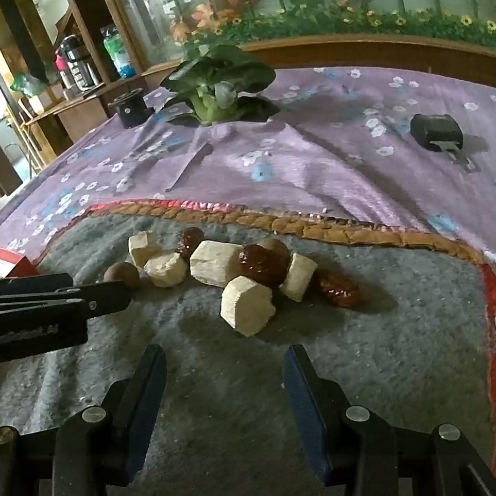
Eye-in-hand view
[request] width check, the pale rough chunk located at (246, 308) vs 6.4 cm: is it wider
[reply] no
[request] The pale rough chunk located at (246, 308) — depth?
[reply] about 16.1 cm
